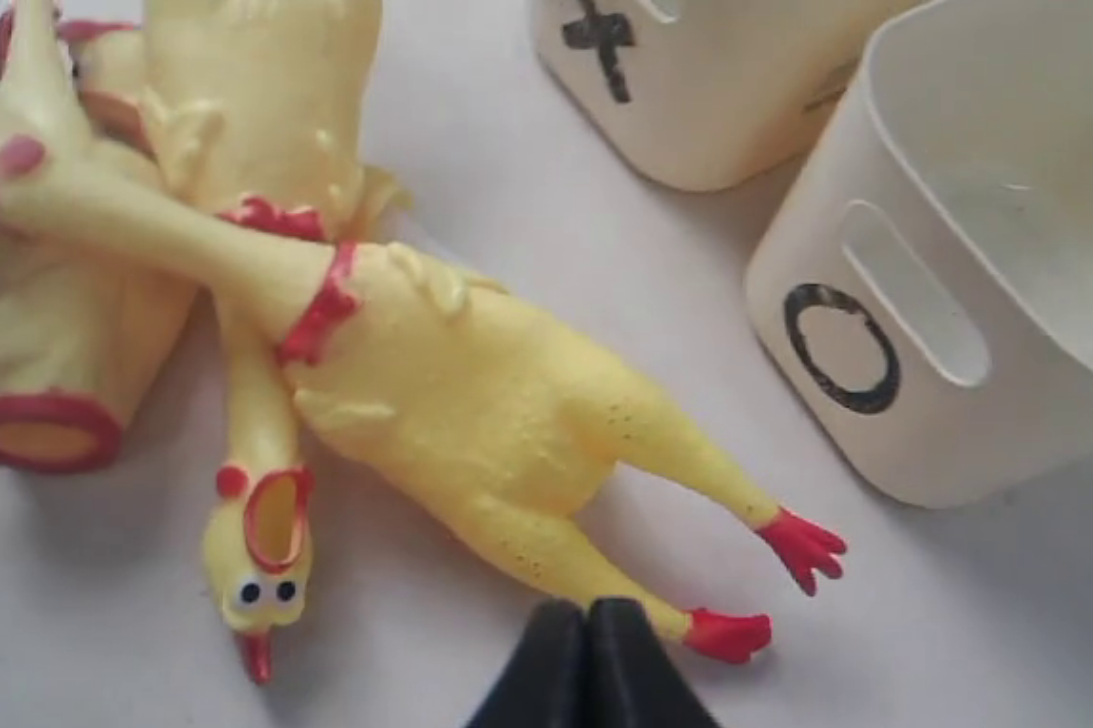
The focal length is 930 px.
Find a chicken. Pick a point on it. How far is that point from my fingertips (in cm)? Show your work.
Where the fingertips would meet: at (584, 666), depth ≈ 12.0 cm
Chicken: at (431, 376), depth ≈ 32.2 cm
Forward = object depth - fingertip depth = 32.2 - 12.0 = 20.2 cm
Right of the fingertips ≈ -5.4 cm
Down from the fingertips ≈ -4.6 cm
Distance = √(forward² + right² + down²) = √(20.2² + (-5.4)² + (-4.6)²) = 21.4 cm
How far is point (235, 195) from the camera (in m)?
0.34
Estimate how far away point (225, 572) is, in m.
0.31
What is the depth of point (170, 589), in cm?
35.0
